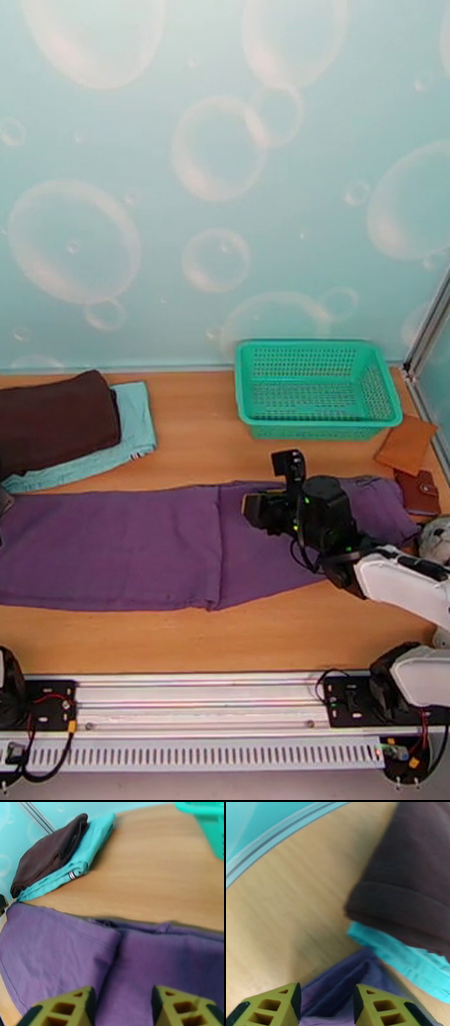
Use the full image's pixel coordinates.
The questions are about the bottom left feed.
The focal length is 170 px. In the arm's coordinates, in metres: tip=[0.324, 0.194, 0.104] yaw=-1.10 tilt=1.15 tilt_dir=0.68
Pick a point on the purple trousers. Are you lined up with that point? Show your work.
Purple trousers: pixel (61, 945)
Going straight down, the gripper lands at: (161, 1000)
Error right in the picture ≈ -0.151 m
Error up in the picture ≈ 0.091 m
Picture right, in the arm's axes = (cos(yaw), sin(yaw)) = (cos(-1.10), sin(-1.10)) = (0.454, -0.891)
Picture up, in the arm's axes = (-sin(yaw), cos(yaw)) = (0.891, 0.454)
Move = error right · picture right + error up · picture up = -0.151 · (0.454, -0.891) + 0.091 · (0.891, 0.454) = (0.013, 0.176) m
Goal = tip + move = (0.324, 0.194) + (0.013, 0.176) = (0.337, 0.370) m
Distance to move = √(0.013² + 0.176²) = 0.176 m
Lined up (within 0.02 m)? 0.176 ≥ 0.02, so no
